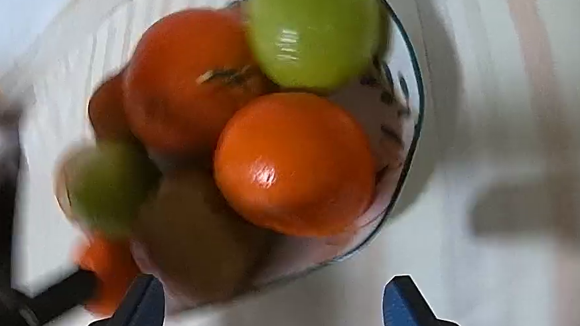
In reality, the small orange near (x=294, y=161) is 6cm wide.
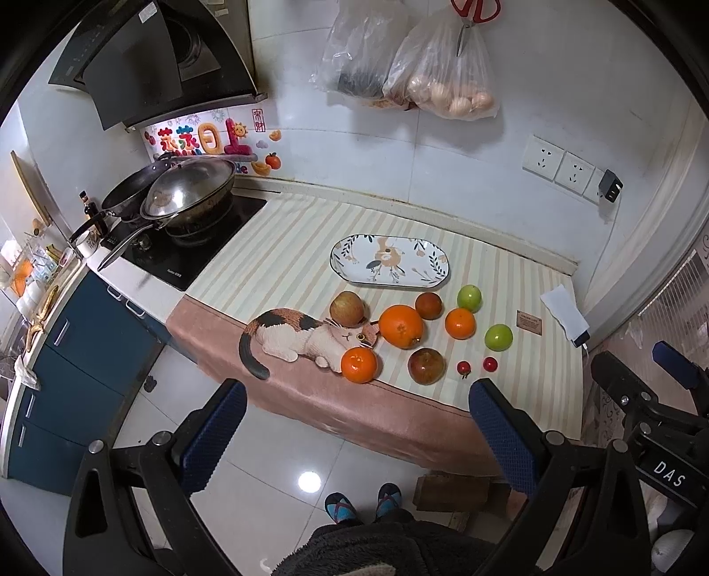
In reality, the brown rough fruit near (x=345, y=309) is 7cm wide.
